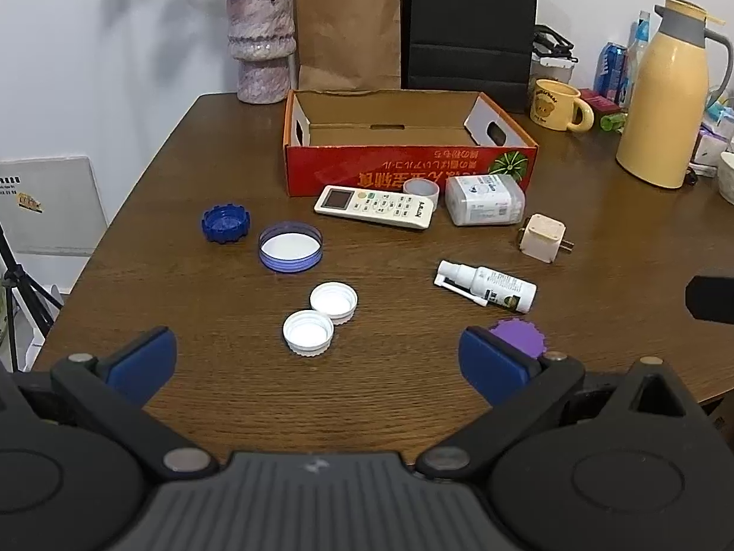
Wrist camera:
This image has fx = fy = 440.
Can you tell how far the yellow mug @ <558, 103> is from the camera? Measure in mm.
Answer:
The distance from the camera to the yellow mug @ <558, 103> is 732 mm.
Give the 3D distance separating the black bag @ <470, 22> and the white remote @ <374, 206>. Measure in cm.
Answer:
As the crow flies, the black bag @ <470, 22> to the white remote @ <374, 206> is 48.6 cm.
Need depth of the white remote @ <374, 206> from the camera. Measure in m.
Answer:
From the viewpoint of this photo, the white remote @ <374, 206> is 0.502 m away.
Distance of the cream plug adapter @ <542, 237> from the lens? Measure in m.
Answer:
The cream plug adapter @ <542, 237> lies at roughly 0.432 m from the camera.
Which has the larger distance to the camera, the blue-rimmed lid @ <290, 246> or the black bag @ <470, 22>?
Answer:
From the camera's viewpoint, the farther of the blue-rimmed lid @ <290, 246> and the black bag @ <470, 22> is the black bag.
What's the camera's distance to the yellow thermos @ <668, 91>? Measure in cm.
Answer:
The camera sees the yellow thermos @ <668, 91> at a depth of 51.1 cm.
